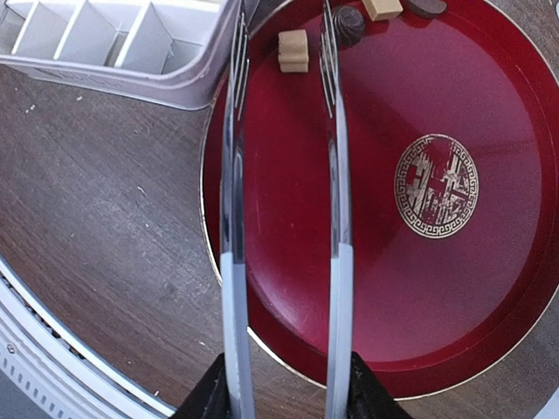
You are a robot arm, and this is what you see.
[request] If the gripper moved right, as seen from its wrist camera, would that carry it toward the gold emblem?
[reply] yes
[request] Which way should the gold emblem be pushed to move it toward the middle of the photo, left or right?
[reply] left
